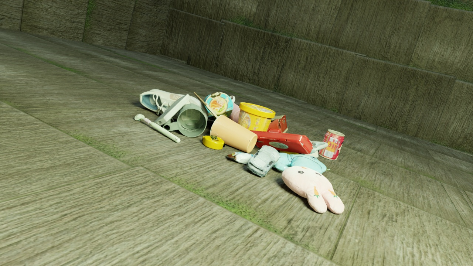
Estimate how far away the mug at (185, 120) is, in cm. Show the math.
Edge pixels: (169, 131), (196, 104)
Real size across the view ~ 11.1 cm
Apparent size = sqrt((196 - 169)**2 + (131 - 104)**2) = 38 px
Focal length ~ 340 px
Distance from the camera = focal length * real size / apparent size = 340 * 11.1 / 38 = 99.3 cm
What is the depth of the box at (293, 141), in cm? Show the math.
Edge pixels: (257, 138), (326, 146)
Real size across the view ~ 20.4 cm
Apparent size = sqrt((326 - 257)**2 + (146 - 138)**2) = 69 px
Distance from the camera = focal length * real size / apparent size = 340 * 20.4 / 69 = 100.5 cm
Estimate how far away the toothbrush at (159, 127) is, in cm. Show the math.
Edge pixels: (135, 115), (180, 140)
Real size across the view ~ 14.1 cm
Apparent size = sqrt((180 - 135)**2 + (140 - 115)**2) = 51 px
Distance from the camera = focal length * real size / apparent size = 340 * 14.1 / 51 = 94.0 cm
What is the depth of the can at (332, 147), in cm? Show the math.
Edge pixels: (336, 131), (327, 158)
Real size across the view ~ 10.3 cm
Apparent size = sqrt((336 - 327)**2 + (158 - 131)**2) = 28 px
Distance from the camera = focal length * real size / apparent size = 340 * 10.3 / 28 = 125.1 cm
